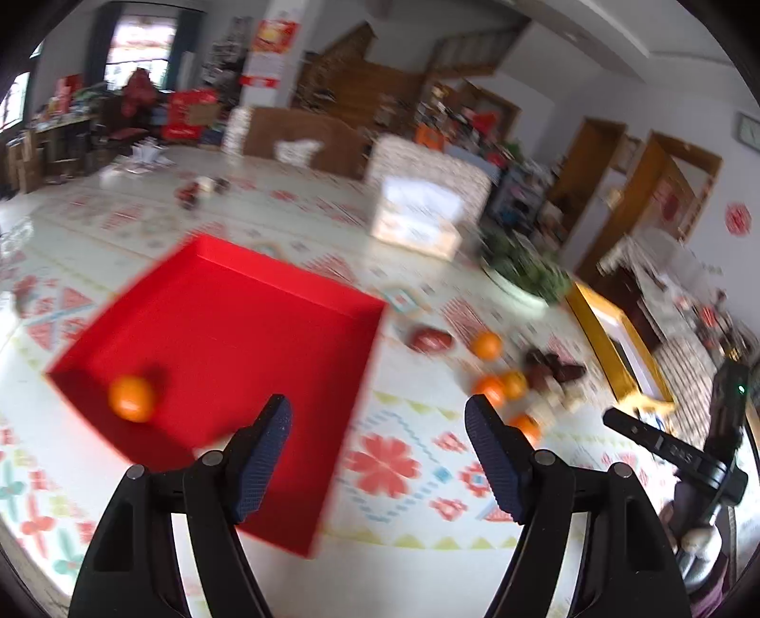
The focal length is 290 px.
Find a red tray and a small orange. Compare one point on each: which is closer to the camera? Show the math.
Red tray: at (225, 327), depth ≈ 24.3 cm
Small orange: at (487, 344), depth ≈ 31.1 cm
Depths: 24.3 < 31.1
Closer: red tray
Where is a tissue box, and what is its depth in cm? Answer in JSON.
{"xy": [433, 236], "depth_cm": 45.2}
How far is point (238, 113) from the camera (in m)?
0.712
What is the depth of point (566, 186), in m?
2.978
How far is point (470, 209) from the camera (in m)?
0.935
